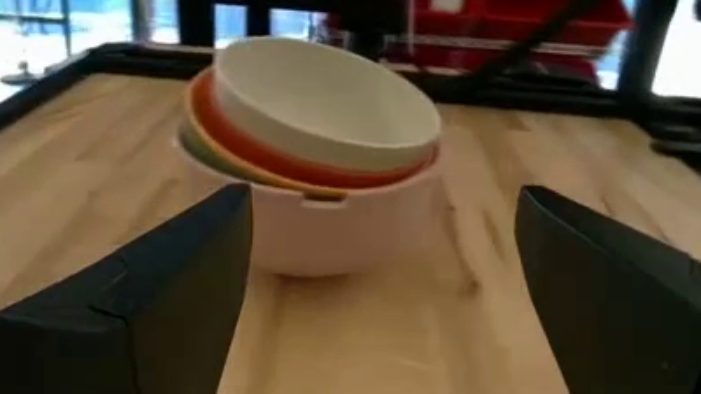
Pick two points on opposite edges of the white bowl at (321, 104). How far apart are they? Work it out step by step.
Actual size: about 14.2 cm
Edges: (216, 78), (438, 133)
Apparent size = sqrt((438 - 216)^2 + (133 - 78)^2) = 229 px
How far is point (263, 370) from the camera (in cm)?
31.1
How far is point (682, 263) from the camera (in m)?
0.073
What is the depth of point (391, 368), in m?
0.319
